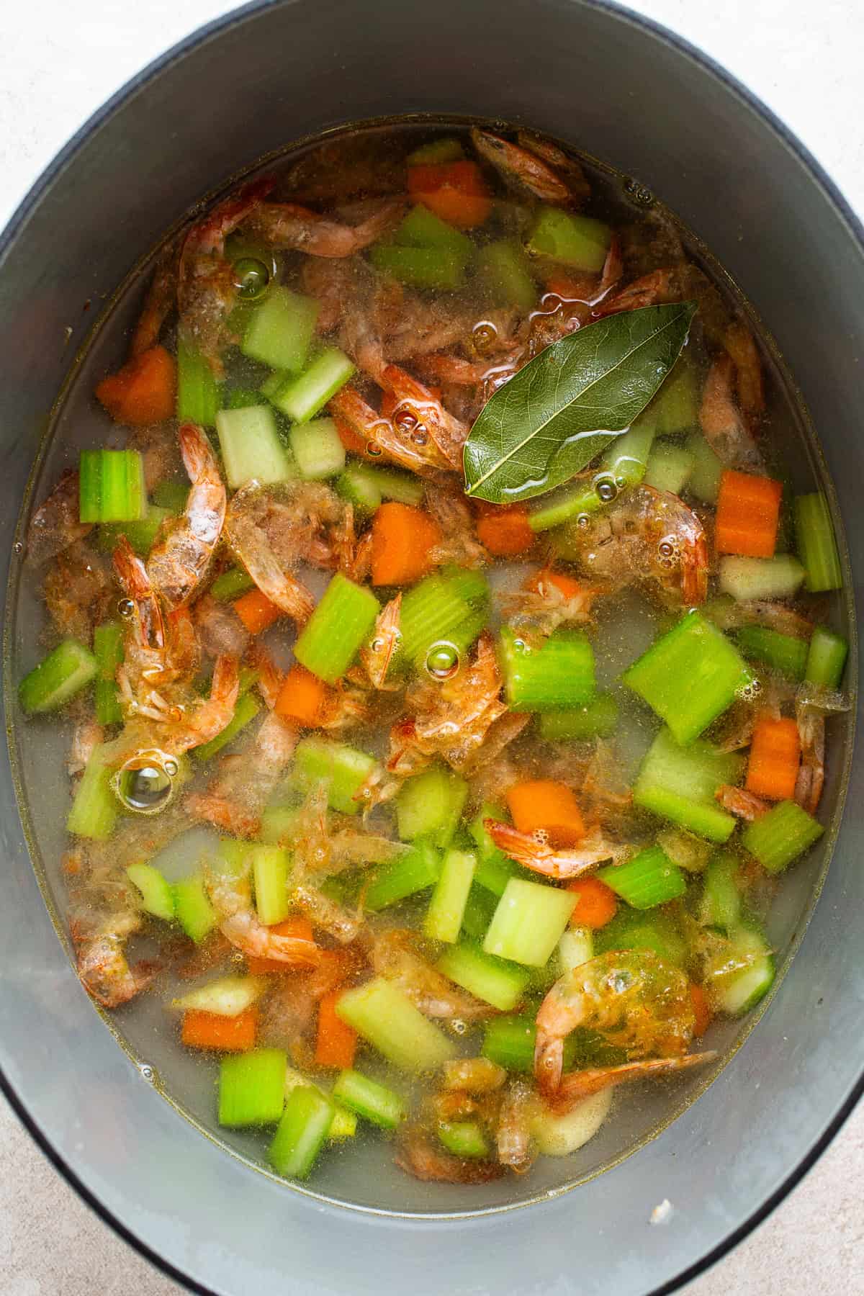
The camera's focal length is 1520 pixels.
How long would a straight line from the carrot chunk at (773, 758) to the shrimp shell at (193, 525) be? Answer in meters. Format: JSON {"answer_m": 0.16}
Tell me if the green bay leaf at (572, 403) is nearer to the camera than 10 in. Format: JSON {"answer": false}
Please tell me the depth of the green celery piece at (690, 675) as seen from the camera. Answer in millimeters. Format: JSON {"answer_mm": 389}
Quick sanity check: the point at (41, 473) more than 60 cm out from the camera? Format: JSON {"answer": false}
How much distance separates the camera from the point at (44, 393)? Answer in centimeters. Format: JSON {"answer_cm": 39}
